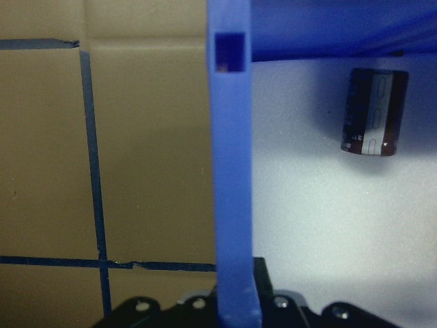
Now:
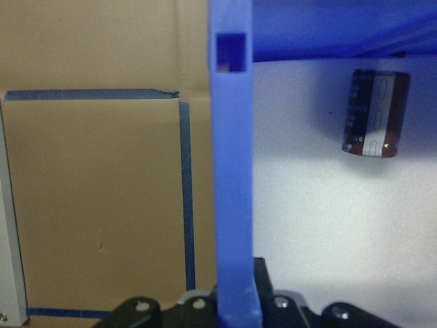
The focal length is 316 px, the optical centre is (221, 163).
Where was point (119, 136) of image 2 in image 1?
[25, 85]
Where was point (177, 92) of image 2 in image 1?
[78, 41]
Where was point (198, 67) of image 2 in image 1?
[96, 17]
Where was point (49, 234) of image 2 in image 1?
out of view
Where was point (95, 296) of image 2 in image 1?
[11, 244]
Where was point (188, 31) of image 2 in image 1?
out of view
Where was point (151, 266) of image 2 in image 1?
[61, 214]
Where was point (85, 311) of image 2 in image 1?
[2, 258]
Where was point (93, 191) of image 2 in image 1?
[3, 140]
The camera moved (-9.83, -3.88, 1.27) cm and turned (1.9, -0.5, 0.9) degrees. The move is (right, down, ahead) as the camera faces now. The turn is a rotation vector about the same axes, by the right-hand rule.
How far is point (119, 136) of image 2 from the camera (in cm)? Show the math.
Same point in image 1: (25, 85)
Lens distortion: small
Without the rotation = (25, 85) rotated by (-1.9, 0.5, -0.9) degrees = (29, 99)
Parallax in x = 29 - 119 = -90 px
Pixels from centre = 29 - 221 = -192 px
Depth = (focal length · move right - pixels from centre · move ahead) / parallax = (316 · (-9.83) - (-192) · 1.27) / (-90) = (-3106.28 - (-243.84)) / (-90) = -2862.44 / (-90) = 31.8 cm
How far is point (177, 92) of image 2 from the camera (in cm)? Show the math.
Same point in image 1: (78, 41)
Lens distortion: small
Without the rotation = (78, 41) rotated by (-1.9, 0.5, -0.9) degrees = (81, 56)
Parallax in x = 81 - 177 = -96 px
Pixels from centre = 81 - 221 = -140 px
Depth = (focal length · move right - pixels from centre · move ahead) / parallax = (316 · (-9.83) - (-140) · 1.27) / (-96) = (-3106.28 - (-177.8)) / (-96) = -2928.48 / (-96) = 30.5 cm
